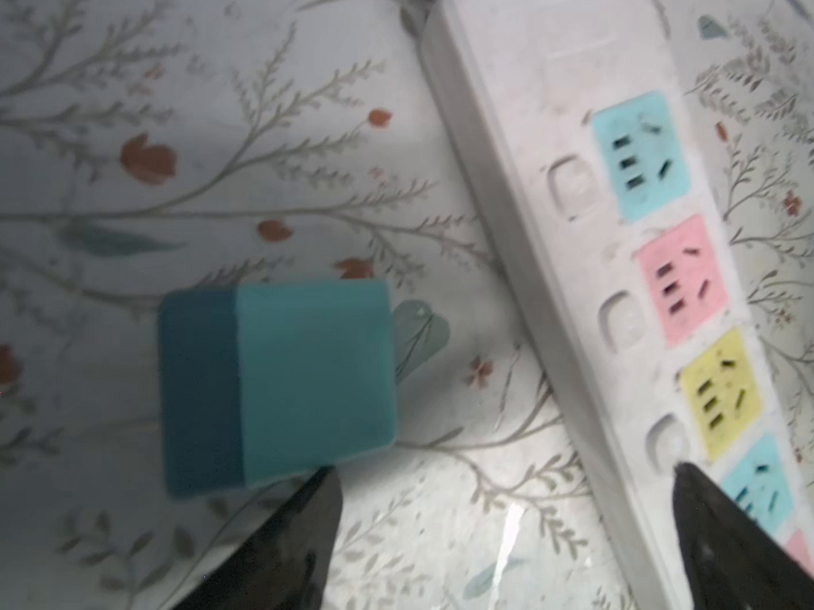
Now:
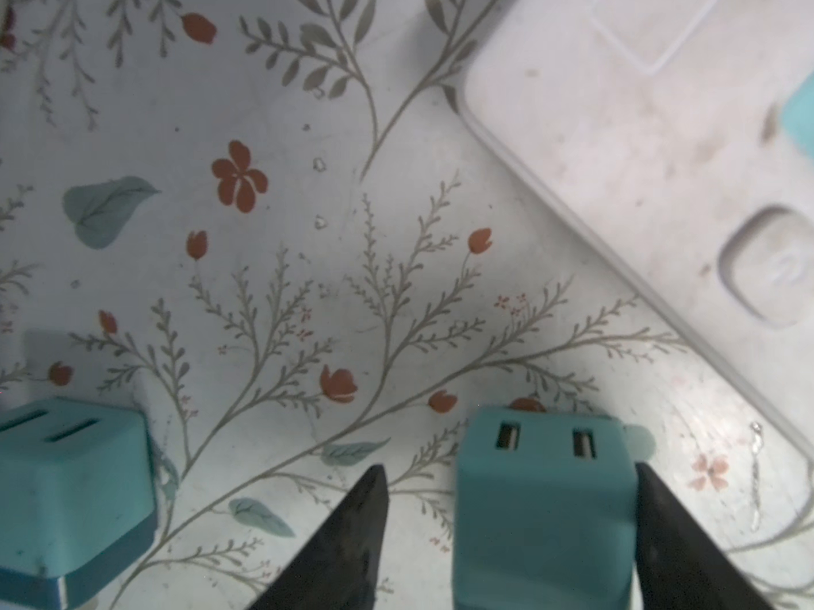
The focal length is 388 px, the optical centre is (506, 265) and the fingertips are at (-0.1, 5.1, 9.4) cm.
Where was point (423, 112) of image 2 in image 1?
[378, 7]
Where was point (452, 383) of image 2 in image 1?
[294, 218]
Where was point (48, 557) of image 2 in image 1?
out of view
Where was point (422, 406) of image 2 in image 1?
[248, 226]
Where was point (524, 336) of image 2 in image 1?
[382, 207]
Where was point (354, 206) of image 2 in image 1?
[279, 23]
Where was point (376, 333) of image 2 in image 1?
[236, 135]
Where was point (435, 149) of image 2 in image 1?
[375, 35]
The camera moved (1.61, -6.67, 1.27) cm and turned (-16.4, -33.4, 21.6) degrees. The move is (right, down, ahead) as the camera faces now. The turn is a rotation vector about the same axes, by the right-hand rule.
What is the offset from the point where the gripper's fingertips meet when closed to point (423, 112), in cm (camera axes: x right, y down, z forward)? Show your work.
Same point in image 1: (378, 7)
Lens distortion: small
Without the rotation = (378, 7) rotated by (16.4, 33.4, -21.6) degrees = (481, -116)
Parallax in y = -116 - 112 = -228 px
Pixels from centre = -116 - 265 = -381 px
Depth = (focal length * move down - pixels from centre * move ahead) / parallax = (388 * (-6.67) - (-381) * 1.27) / (-228) = (-2587.96 - (-483.87)) / (-228) = -2104.09 / (-228) = 9.2 cm
Right of the camera ~ -2.0 cm
Down from the camera ~ -3.4 cm
Offset = (right, down, depth) - fingertips = (-2.0, -3.4, 9.2) - (-0.1, 5.1, 9.4) = (-1.9, -8.5, -0.2) cm
Between the fingers? no
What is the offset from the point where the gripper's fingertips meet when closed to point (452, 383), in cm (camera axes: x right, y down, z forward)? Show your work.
Same point in image 1: (294, 218)
Lens distortion: small
Without the rotation = (294, 218) rotated by (16.4, 33.4, -21.6) degrees = (508, 149)
Parallax in y = 149 - 383 = -234 px
Pixels from centre = 149 - 265 = -116 px
Depth = (focal length * move down - pixels from centre * move ahead) / parallax = (388 * (-6.67) - (-116) * 1.27) / (-234) = (-2587.96 - (-147.32)) / (-234) = -2440.64 / (-234) = 10.4 cm
Right of the camera ~ -1.5 cm
Down from the camera ~ 3.0 cm
Offset = (right, down, depth) - fingertips = (-1.5, 3.0, 10.4) - (-0.1, 5.1, 9.4) = (-1.4, -2.1, 1.0) cm
Between the fingers? no
